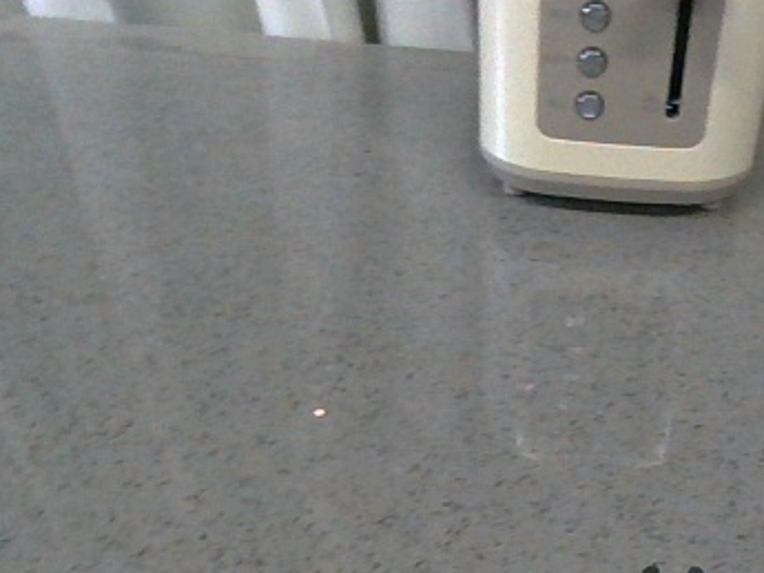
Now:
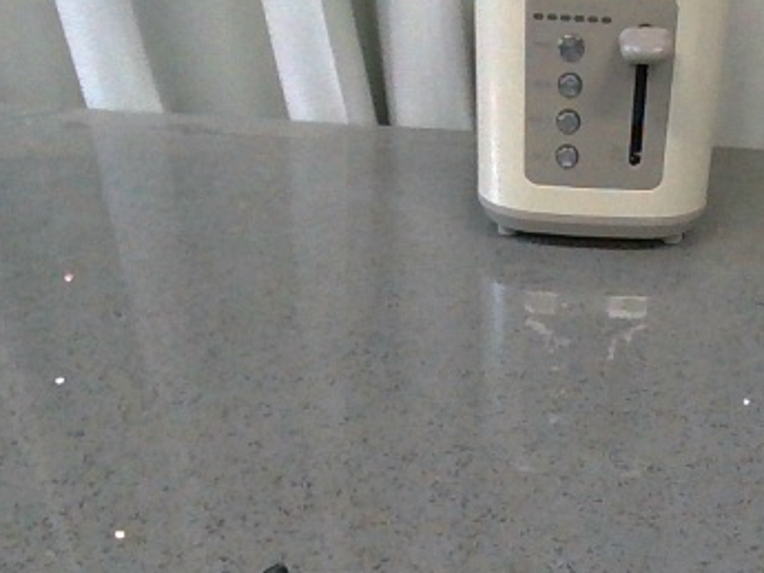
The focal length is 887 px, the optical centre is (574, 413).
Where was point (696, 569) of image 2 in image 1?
out of view
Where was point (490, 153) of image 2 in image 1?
[495, 98]
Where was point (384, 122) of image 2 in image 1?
[372, 39]
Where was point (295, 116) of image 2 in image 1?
[268, 29]
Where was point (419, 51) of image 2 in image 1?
out of view
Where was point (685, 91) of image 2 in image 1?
[738, 27]
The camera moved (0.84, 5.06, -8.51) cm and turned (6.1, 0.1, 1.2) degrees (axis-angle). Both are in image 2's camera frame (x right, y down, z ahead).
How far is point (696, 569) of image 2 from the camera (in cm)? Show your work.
Same point in image 1: out of view, so can't triangulate
Estimated depth: about 32.4 cm
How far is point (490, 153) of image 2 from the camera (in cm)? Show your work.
Same point in image 1: (495, 98)
Lens distortion: small
Without the rotation = (495, 98) rotated by (-6.1, -0.1, -1.2) degrees = (491, 202)
Parallax in y = 202 - 153 = 49 px
Pixels from centre = 202 - 413 = -211 px
Depth = (focal length * move down - pixels from centre * move ahead) / parallax = (887 * 5.06 - (-211) * (-8.51)) / 49 = (4488.22 - 1795.61) / 49 = 2692.61 / 49 = 55.0 cm
